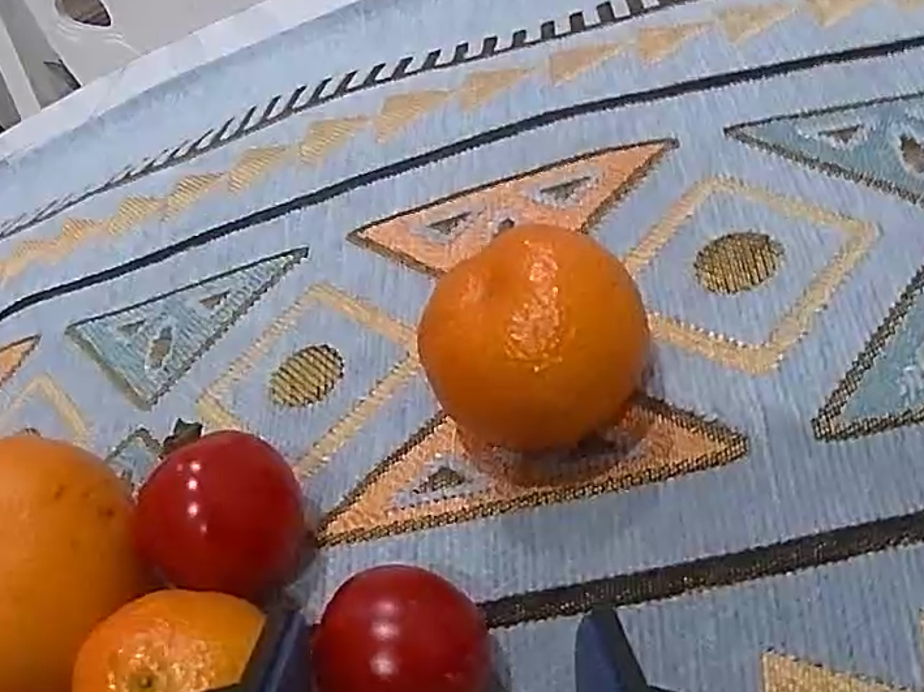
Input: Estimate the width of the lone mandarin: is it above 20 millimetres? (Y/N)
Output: Y
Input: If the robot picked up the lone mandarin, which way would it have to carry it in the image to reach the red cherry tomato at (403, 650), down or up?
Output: Down
